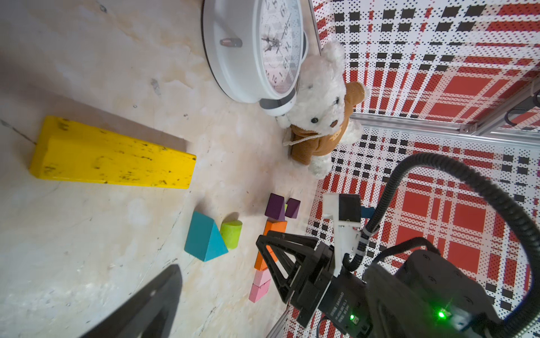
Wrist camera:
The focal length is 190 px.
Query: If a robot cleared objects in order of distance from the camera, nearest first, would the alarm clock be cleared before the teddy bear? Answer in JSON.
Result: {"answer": "yes"}
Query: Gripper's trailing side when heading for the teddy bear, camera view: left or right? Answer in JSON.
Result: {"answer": "left"}
